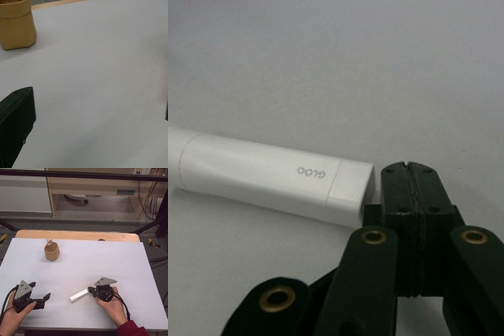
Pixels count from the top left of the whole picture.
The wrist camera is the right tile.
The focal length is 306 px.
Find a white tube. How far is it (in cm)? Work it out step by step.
Position in the image: (255, 175)
Edge pixels: (248, 202), (259, 143)
Apparent size = sqrt((259 - 248)^2 + (202 - 143)^2) = 60 px
True size ≈ 2.3 cm
Distance = focal length * true size / apparent size = 306 * 2.3 / 60 = 11.7 cm
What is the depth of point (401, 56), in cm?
16.9
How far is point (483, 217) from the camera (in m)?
0.11
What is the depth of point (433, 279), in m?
0.07
